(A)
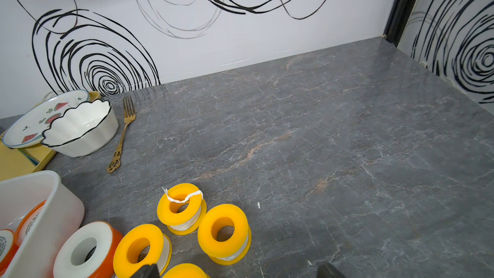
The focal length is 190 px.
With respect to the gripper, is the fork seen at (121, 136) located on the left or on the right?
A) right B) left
B
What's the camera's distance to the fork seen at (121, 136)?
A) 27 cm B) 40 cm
B
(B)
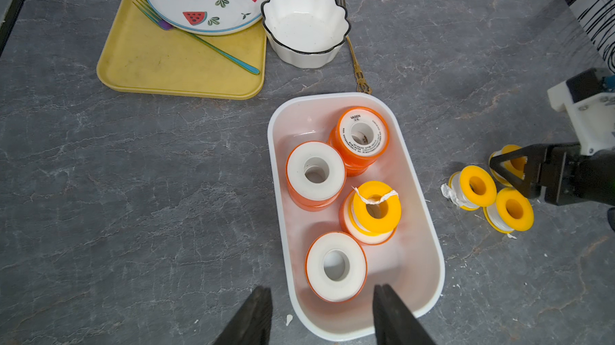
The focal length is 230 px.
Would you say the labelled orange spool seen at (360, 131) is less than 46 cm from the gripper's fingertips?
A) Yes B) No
A
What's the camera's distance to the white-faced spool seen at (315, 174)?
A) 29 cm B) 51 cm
A
